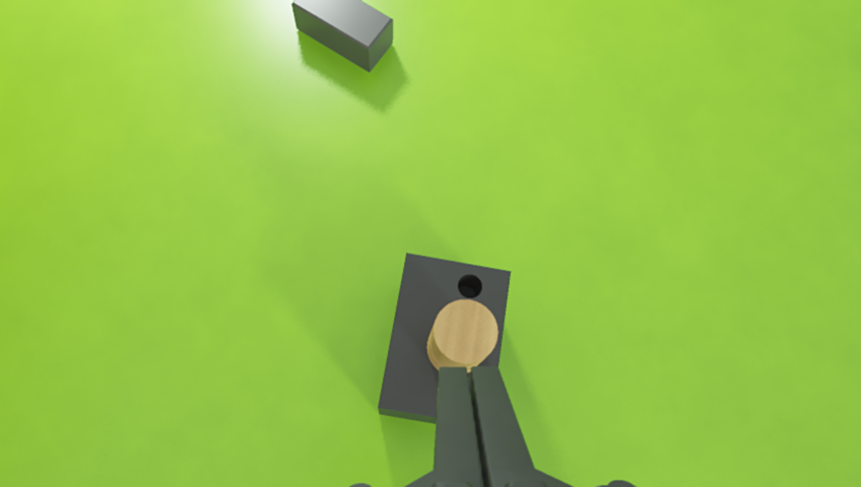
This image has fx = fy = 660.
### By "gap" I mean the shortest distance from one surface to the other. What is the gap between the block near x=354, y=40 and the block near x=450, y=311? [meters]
0.144

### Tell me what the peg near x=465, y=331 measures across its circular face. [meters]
0.027

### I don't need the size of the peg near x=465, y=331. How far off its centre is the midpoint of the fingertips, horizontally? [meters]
0.040

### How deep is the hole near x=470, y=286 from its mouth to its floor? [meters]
0.025

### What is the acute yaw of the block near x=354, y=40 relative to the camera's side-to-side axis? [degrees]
33

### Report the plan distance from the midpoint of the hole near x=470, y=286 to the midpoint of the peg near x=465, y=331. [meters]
0.032

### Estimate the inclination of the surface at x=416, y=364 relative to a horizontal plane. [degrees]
0

